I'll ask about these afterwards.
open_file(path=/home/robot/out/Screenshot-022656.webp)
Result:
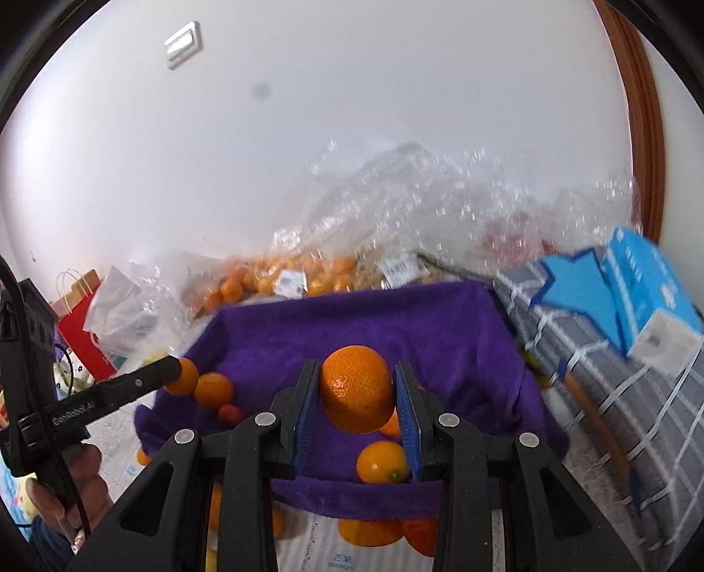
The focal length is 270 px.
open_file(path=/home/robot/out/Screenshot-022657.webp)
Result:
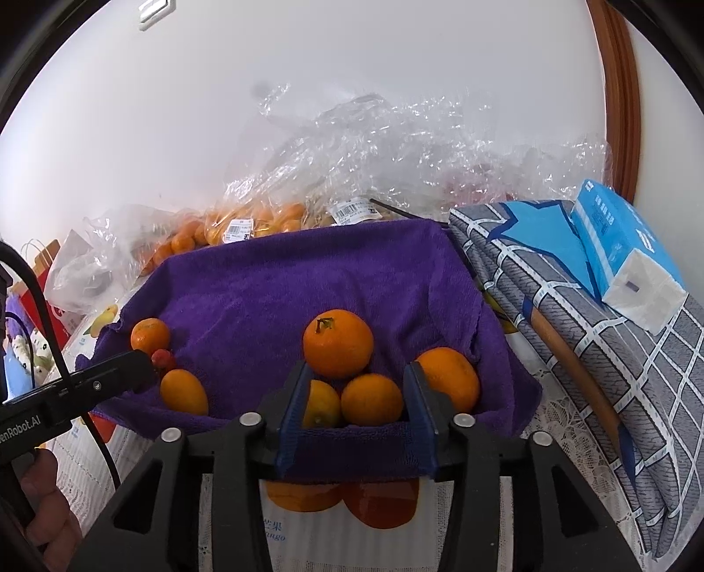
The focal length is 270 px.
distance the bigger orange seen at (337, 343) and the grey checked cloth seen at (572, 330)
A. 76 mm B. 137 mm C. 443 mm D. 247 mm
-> B. 137 mm
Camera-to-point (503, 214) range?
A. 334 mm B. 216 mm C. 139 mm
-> B. 216 mm
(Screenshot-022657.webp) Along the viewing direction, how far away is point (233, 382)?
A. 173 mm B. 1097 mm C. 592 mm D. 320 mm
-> A. 173 mm
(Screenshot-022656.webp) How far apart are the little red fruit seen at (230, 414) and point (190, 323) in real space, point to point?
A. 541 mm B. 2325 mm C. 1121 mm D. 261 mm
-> D. 261 mm
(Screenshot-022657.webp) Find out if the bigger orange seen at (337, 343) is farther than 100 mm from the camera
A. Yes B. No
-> A. Yes
